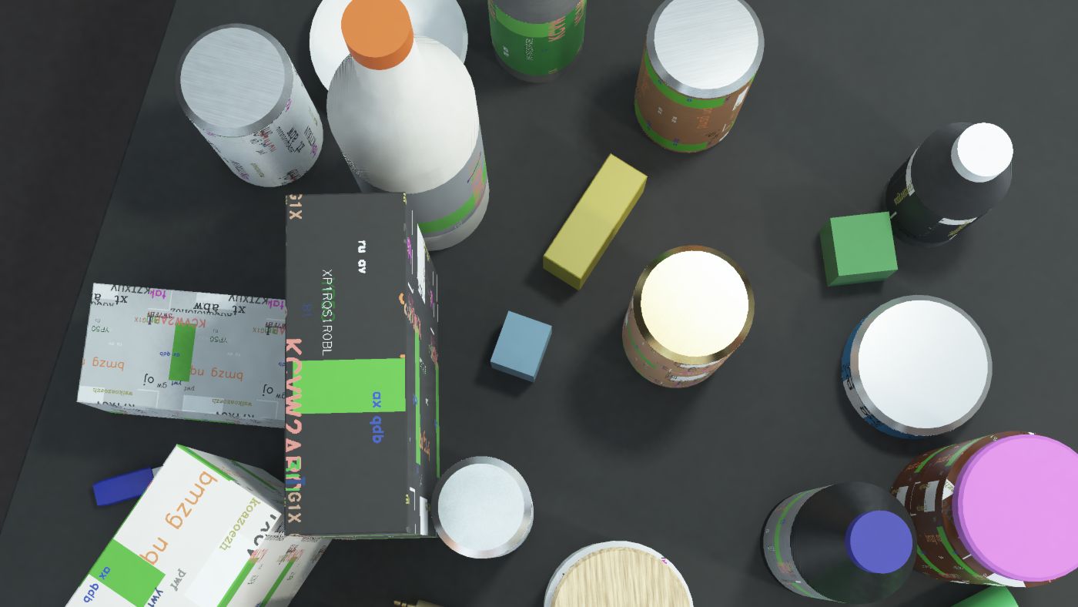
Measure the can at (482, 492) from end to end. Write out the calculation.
True size ≈ 5.2 cm
Endpoints: (482, 456), (482, 558)
Apparent size = 558 - 456 = 102 px
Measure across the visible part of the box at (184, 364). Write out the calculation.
True size ≈ 7.4 cm
Endpoints: (180, 418), (191, 292)
Apparent size = √((191 - 180)² + (418 - 292)²) = 126 px
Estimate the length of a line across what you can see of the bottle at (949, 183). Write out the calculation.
True size ≈ 5.2 cm
Endpoints: (915, 150), (981, 215)
Apparent size = √((981 - 915)² + (215 - 150)²) = 93 px
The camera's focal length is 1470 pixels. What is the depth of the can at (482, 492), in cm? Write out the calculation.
Distance from the camera = focal length × true size / apparent size = 1470 × 5.2 / 102 = 74.9 cm
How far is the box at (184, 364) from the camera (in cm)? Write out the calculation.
Distance from the camera = focal length × true size / apparent size = 1470 × 7.4 / 126 = 86.3 cm
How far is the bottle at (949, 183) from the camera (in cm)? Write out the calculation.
Distance from the camera = focal length × true size / apparent size = 1470 × 5.2 / 93 = 82.2 cm
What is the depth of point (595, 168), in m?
0.934
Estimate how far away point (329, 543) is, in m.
0.894
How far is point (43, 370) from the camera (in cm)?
140.6
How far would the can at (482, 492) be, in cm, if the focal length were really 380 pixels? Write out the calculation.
Distance from the camera = focal length × true size / apparent size = 380 × 5.2 / 102 = 19.4 cm
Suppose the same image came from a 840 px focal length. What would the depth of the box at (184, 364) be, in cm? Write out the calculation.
Distance from the camera = focal length × true size / apparent size = 840 × 7.4 / 126 = 49.3 cm
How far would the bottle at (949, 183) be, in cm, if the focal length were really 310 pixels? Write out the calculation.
Distance from the camera = focal length × true size / apparent size = 310 × 5.2 / 93 = 17.3 cm
